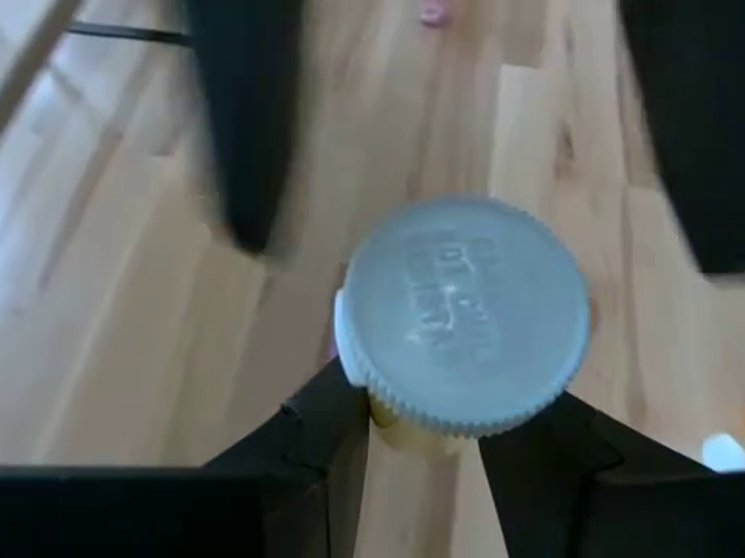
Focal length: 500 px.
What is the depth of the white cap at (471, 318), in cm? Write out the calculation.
Physical size ≈ 3.5 cm
Endpoints: (349, 266), (577, 364)
Size in pixels = sqrt((577 - 349)^2 + (364 - 266)^2) = 248 px
Depth = focal length * physical size / size in pixels = 500 * 3.5 / 248 = 7.1 cm
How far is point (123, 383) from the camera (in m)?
0.29
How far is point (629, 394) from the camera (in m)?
0.28
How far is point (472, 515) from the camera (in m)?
0.26
